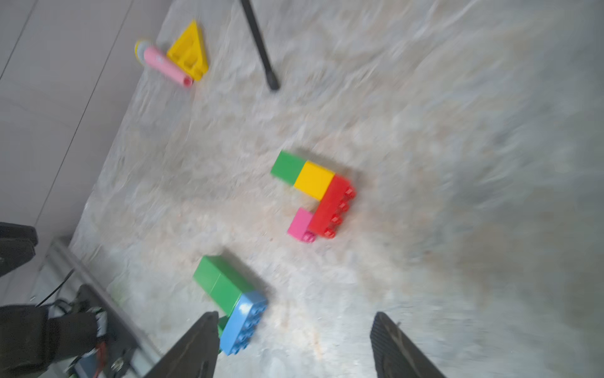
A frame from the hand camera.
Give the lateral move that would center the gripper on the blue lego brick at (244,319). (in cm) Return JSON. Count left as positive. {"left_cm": 5.8}
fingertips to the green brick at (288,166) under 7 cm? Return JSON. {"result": false}
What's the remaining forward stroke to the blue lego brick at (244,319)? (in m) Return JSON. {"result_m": 0.097}
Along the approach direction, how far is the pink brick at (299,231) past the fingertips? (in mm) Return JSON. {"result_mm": 135}
